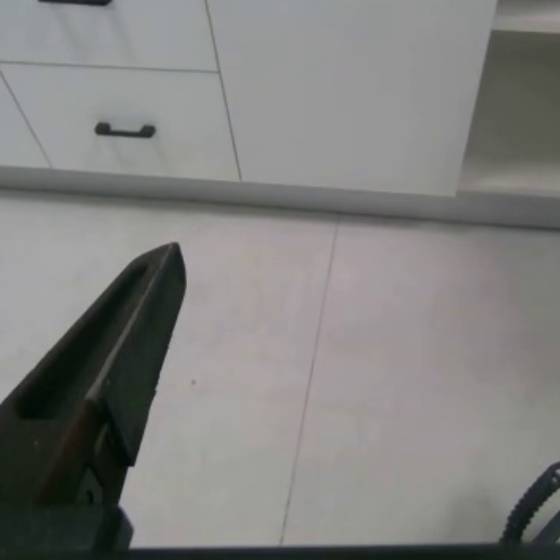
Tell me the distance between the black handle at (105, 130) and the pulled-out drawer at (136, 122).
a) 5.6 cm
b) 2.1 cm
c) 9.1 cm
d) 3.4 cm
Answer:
a) 5.6 cm
